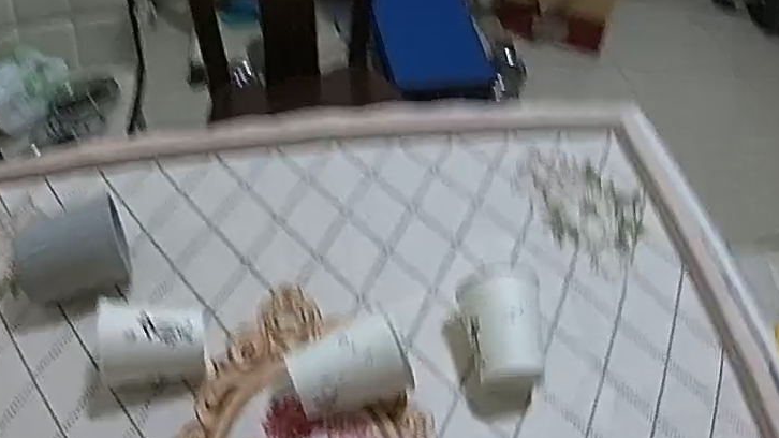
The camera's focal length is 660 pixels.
The physical width of the white paper cup at [501, 297] comes out to 63 millimetres.
End to end, the white paper cup at [501, 297] spans about 102 millimetres.
The white paper cup at [501, 297] appears at a camera distance of 544 millimetres.
